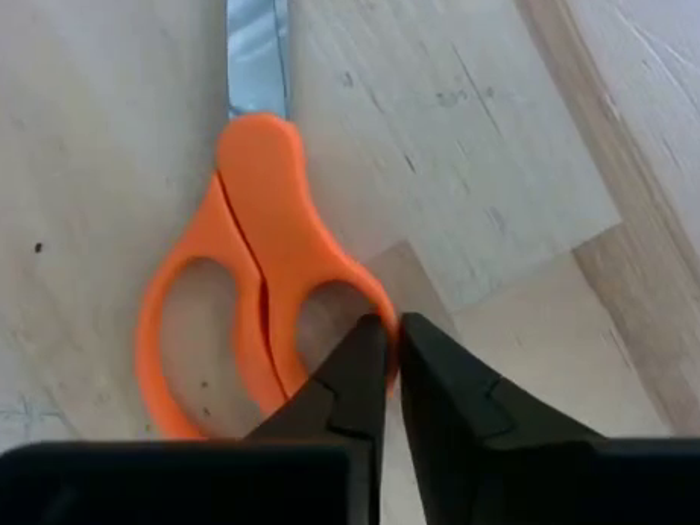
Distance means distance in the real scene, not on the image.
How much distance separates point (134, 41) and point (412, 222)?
0.232 ft

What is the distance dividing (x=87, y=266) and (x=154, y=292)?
0.056 ft

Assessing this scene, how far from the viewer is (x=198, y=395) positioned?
11.3cm

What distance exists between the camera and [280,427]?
0.062 m

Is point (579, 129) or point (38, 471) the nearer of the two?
point (38, 471)

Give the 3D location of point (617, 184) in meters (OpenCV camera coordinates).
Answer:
(0.058, -0.017, 0.107)

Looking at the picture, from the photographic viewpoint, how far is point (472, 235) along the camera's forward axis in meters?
0.109

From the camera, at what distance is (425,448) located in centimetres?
8.3

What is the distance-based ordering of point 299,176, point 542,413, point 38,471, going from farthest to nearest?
point 299,176 > point 542,413 > point 38,471

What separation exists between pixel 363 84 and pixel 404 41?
0.012 meters

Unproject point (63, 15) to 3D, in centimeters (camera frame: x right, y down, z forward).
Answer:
(-6.1, -5.2, 10.4)

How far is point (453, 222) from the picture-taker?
0.355 feet

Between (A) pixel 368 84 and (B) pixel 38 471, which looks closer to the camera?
(B) pixel 38 471

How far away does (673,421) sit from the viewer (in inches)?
4.46

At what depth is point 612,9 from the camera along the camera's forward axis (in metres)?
0.103

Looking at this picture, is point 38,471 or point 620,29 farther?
point 620,29

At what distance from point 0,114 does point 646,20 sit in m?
0.140

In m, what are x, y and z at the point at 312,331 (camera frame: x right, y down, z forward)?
(-0.008, 0.015, 0.111)

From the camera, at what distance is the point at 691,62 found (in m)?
0.104

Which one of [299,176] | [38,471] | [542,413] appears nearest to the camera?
[38,471]

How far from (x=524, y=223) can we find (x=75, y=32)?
0.105 meters

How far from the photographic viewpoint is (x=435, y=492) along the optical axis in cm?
7.9
